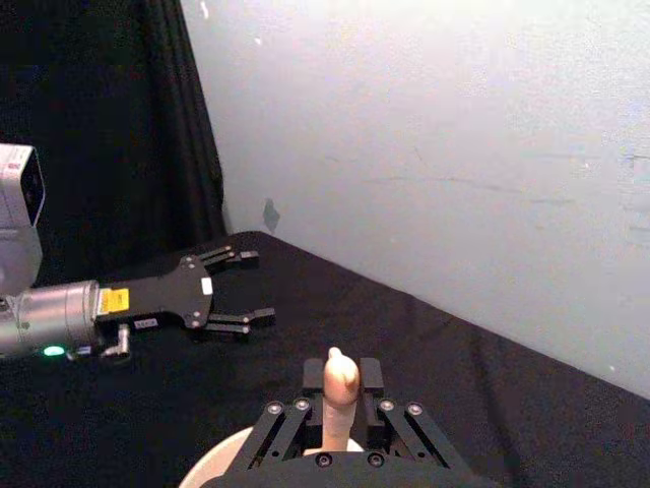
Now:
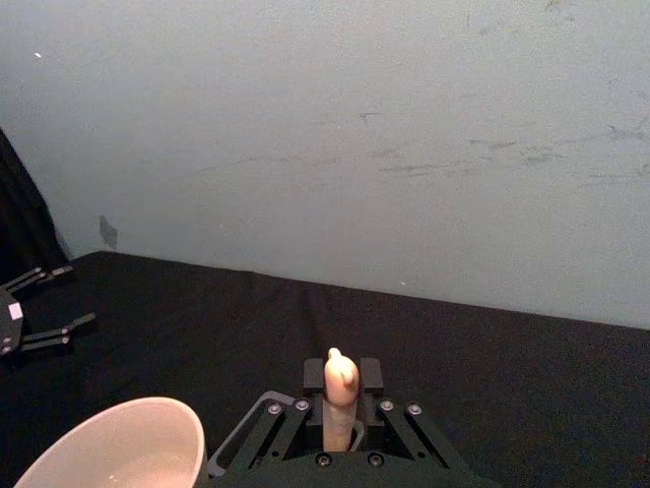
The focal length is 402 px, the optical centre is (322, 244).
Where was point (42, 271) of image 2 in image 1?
[231, 251]
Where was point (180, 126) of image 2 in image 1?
[380, 129]
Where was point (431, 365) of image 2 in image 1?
out of view
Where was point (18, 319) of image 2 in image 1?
[208, 295]
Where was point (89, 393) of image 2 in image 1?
[240, 379]
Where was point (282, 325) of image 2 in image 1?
[448, 372]
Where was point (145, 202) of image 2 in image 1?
[317, 197]
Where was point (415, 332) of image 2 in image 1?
[634, 444]
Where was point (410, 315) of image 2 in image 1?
[623, 415]
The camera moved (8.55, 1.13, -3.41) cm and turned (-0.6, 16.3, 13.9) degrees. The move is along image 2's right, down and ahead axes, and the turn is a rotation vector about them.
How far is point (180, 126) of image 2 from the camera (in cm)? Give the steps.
In image 1: (380, 129)
Lens distortion: small
Corrected for the turn = (380, 129) rotated by (0.6, -16.3, -13.9) degrees = (236, 127)
Parallax in x = 236 - 180 = 56 px
Pixels from centre = 236 - 322 = -86 px
Depth = (focal length * move right - pixels from centre * move ahead) / parallax = (402 * 8.55 - (-86) * (-3.41)) / 56 = (3437.1 - 293.26) / 56 = 3143.84 / 56 = 56.1 cm
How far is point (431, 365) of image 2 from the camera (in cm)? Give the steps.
In image 1: out of view, so can't triangulate
Estimated depth ≈ 37.8 cm
